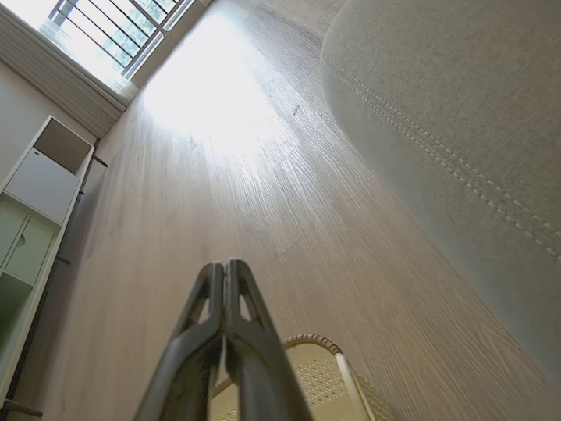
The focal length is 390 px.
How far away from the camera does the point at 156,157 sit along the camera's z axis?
1865 mm

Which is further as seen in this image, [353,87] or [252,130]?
[252,130]

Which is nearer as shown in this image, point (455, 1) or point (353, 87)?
point (455, 1)

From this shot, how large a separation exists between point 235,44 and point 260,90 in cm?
71.4

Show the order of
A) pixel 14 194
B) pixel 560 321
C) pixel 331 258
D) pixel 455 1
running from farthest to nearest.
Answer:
pixel 14 194 > pixel 331 258 > pixel 455 1 > pixel 560 321

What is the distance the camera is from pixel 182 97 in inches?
84.15

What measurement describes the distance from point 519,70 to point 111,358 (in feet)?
3.85

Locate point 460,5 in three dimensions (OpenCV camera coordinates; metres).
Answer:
(0.125, -0.144, 0.289)

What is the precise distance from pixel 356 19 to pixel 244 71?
1296mm

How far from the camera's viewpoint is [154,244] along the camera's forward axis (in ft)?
4.30

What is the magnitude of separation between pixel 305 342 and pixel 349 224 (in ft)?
1.04

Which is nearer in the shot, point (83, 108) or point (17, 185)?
point (17, 185)

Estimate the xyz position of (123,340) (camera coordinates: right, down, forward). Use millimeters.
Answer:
(-461, 385, 1092)

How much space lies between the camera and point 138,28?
3120 millimetres

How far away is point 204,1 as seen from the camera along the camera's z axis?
10.198 ft

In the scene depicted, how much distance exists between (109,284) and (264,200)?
0.78m

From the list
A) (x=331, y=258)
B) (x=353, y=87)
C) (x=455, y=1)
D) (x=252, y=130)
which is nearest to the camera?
(x=455, y=1)

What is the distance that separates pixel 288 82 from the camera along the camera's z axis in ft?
4.20

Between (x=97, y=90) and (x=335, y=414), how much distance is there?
3.24m

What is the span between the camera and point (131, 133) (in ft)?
8.46

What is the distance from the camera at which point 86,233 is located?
1994mm

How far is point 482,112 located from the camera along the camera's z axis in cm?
24.0

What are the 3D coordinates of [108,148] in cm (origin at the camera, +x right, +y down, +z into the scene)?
(-134.8, -48.6, 289.7)
